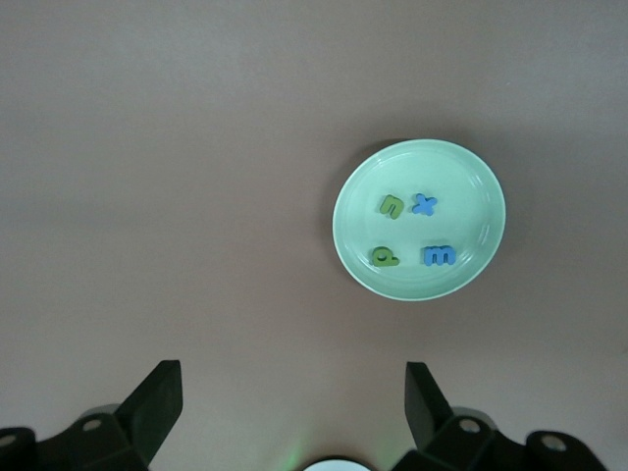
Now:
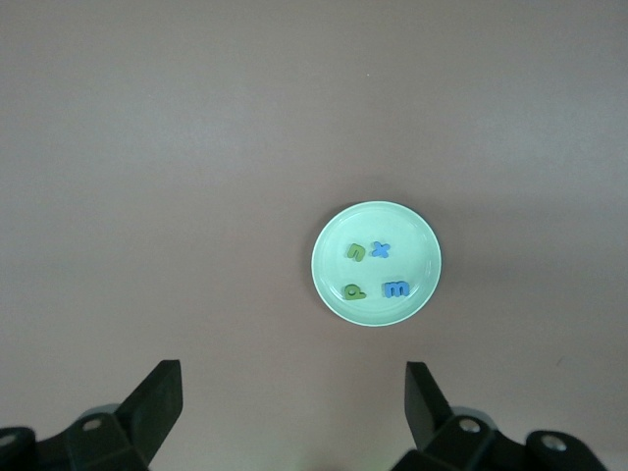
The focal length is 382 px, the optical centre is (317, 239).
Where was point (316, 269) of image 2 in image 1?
[338, 226]
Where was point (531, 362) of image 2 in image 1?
[594, 348]
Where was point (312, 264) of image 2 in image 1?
[334, 220]
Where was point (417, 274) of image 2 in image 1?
[468, 238]
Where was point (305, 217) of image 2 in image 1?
[327, 157]
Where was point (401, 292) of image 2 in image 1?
[445, 260]
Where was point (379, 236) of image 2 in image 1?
[424, 187]
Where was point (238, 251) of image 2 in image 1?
[237, 199]
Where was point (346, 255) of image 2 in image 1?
[378, 210]
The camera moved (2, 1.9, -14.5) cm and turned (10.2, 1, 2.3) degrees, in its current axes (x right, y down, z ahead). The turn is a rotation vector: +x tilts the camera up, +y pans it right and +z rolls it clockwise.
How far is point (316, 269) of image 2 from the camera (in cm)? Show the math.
Match in image 1: (338, 226)
Lens distortion: small
Corrected for the turn = (338, 226) rotated by (-10.2, -1, -2.3) degrees = (332, 294)
Parallax in y = 294 - 269 = 25 px
Pixels from centre = 294 - 239 = 55 px
Depth = (focal length · move down - pixels from centre · move ahead) / parallax = (382 · 1.9 - 55 · (-14.5)) / 25 = (725.8 - (-797.5)) / 25 = 1523.3 / 25 = 60.9 cm
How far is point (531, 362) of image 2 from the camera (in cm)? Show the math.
Match in image 1: (594, 348)
Lens distortion: small
Corrected for the turn = (594, 348) rotated by (-10.2, -1, -2.3) degrees = (608, 412)
Parallax in x = 608 - 531 = 77 px
Pixels from centre = 608 - 317 = 291 px
Depth = (focal length · move right - pixels from centre · move ahead) / parallax = (382 · 2 - 291 · (-14.5)) / 77 = (764 - (-4219.5)) / 77 = 4983.5 / 77 = 64.7 cm
